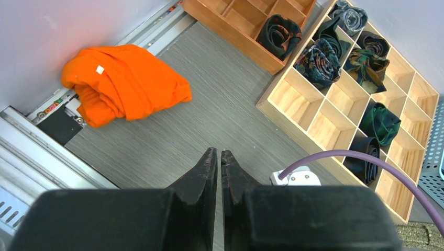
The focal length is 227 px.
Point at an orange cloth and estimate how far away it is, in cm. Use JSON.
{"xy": [122, 81], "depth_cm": 35.3}
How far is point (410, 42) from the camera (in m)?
0.631
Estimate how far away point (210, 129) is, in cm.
45.3
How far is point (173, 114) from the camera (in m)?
0.433
